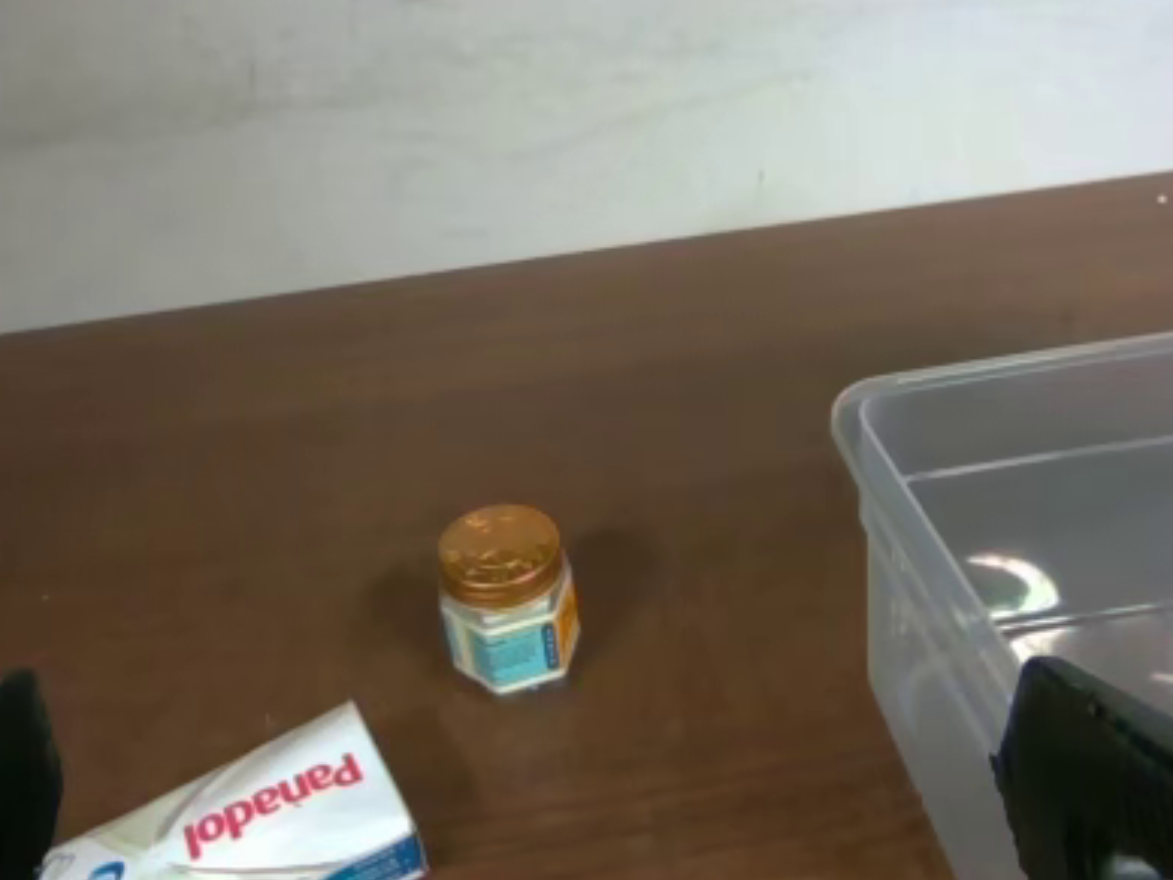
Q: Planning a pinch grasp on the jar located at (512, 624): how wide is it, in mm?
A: Just about 43 millimeters.
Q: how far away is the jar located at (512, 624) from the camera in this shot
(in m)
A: Depth: 0.307 meters.
